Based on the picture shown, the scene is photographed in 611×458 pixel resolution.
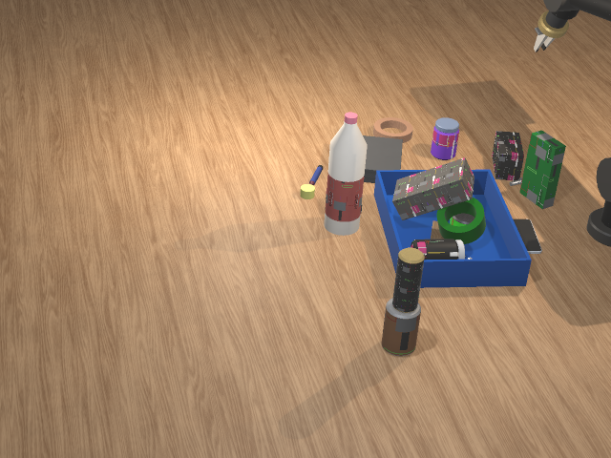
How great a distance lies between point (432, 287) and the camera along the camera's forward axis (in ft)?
8.191

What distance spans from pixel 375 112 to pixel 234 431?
1.378 meters

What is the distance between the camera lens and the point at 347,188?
2576 mm

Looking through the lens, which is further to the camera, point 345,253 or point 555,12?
point 555,12

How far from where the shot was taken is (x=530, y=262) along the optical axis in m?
2.483

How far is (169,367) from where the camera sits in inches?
87.52

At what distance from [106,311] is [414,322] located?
2.212ft

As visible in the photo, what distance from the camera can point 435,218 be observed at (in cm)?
273.1

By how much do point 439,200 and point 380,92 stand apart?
80.4 cm

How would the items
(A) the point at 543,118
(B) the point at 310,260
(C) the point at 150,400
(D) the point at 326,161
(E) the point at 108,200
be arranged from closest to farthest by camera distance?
(C) the point at 150,400 → (B) the point at 310,260 → (E) the point at 108,200 → (D) the point at 326,161 → (A) the point at 543,118

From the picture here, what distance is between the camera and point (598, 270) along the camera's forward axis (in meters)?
2.588

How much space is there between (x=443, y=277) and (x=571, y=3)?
804mm

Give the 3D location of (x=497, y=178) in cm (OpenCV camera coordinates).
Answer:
(51.9, -13.5, 291.0)

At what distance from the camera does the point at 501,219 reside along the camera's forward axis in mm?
2683

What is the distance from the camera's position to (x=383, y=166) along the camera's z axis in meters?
2.855

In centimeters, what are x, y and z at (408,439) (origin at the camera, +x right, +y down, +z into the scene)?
(19.9, 40.8, 209.0)

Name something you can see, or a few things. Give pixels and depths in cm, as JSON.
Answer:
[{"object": "can", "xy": [400, 330], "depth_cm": 224.7}]

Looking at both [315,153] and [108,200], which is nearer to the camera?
[108,200]
